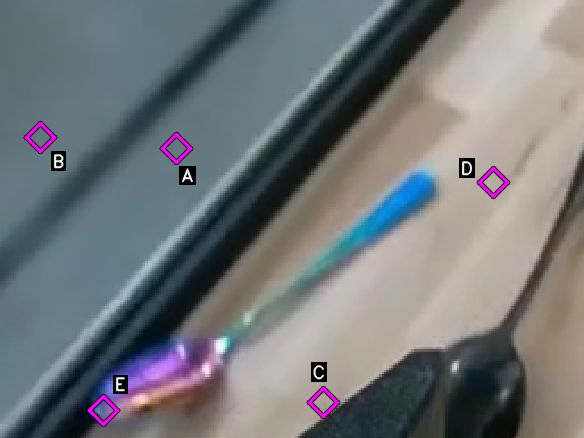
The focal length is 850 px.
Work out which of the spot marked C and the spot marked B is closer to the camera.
The spot marked C.

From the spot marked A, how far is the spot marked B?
33.9 centimeters.

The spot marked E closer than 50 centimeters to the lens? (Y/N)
Y.

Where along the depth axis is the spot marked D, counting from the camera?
38.8 centimeters.

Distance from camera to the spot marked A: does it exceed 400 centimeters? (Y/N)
N.

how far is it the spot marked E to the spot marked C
9.0 centimeters.

